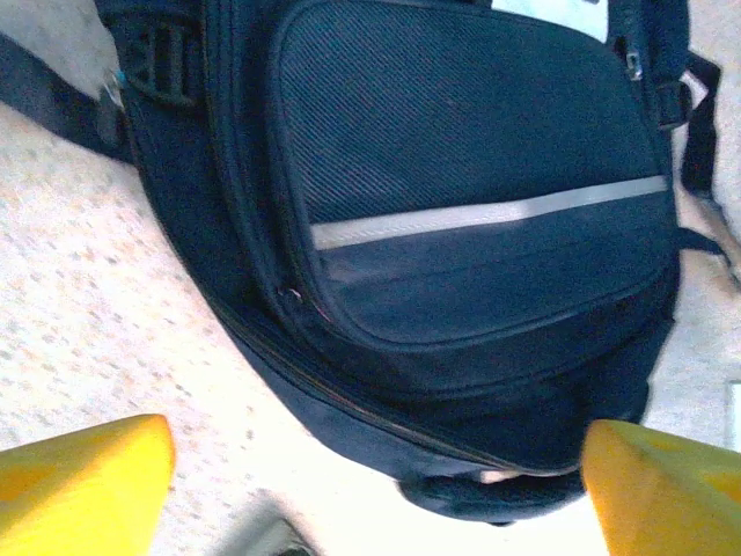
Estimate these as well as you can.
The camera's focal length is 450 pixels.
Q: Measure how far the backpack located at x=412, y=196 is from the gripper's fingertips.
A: 12.5 centimetres
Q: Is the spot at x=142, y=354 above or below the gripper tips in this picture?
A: above
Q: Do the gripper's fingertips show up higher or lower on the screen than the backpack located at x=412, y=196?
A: lower
